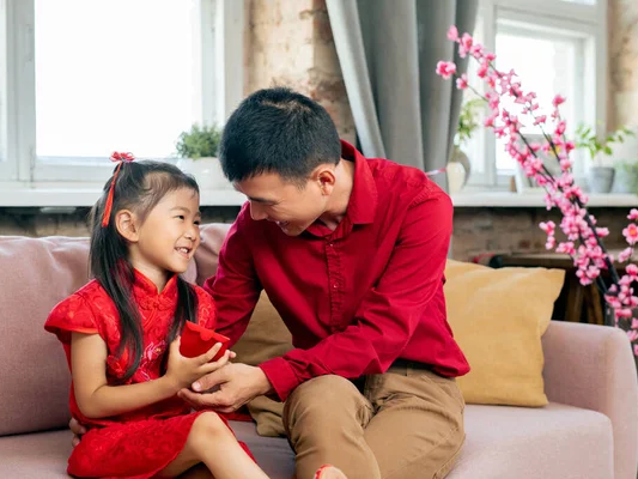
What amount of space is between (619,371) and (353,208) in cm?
85

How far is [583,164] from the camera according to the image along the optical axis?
5.20m

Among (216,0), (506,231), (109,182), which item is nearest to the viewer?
(109,182)

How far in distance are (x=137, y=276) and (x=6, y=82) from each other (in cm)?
155

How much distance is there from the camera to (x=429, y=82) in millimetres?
3569

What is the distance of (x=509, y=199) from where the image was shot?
4.22 metres

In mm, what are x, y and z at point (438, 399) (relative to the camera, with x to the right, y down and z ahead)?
(251, 335, 1898)

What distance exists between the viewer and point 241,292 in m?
2.05

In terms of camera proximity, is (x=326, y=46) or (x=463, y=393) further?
(x=326, y=46)

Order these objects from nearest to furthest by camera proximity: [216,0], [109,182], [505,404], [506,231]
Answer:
1. [109,182]
2. [505,404]
3. [216,0]
4. [506,231]

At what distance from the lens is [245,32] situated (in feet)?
12.0

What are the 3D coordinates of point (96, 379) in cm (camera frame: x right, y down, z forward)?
(-41, 26, 166)

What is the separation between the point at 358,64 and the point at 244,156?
172 centimetres

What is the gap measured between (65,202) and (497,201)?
2.07 m

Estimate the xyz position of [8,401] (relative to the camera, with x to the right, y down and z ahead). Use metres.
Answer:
(-0.68, 0.35, 1.98)

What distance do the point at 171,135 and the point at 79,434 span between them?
1.93 meters

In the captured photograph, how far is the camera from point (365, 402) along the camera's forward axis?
5.96 feet

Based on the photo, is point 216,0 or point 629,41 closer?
point 216,0

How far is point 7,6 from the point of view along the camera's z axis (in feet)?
10.0

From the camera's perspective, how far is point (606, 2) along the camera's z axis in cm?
520

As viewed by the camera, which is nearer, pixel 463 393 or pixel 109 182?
pixel 109 182

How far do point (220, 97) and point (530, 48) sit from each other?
2.10 metres

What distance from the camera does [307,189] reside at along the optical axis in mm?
1767
